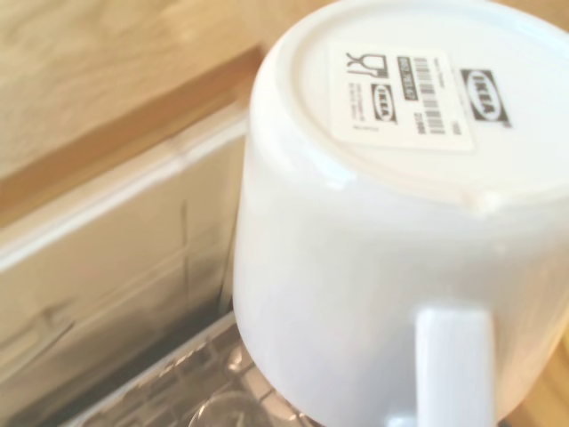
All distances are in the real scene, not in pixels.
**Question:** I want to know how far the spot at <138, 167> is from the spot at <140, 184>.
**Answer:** 1.2cm.

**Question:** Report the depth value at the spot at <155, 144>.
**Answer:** 30.0cm.

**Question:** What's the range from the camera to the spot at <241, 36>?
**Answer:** 30.7cm.

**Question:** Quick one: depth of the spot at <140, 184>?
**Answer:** 30.9cm.

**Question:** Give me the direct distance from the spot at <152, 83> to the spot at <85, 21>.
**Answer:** 4.9cm.

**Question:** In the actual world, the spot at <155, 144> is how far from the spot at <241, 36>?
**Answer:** 7.9cm.

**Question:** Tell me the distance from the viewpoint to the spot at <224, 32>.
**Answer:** 30.5cm.

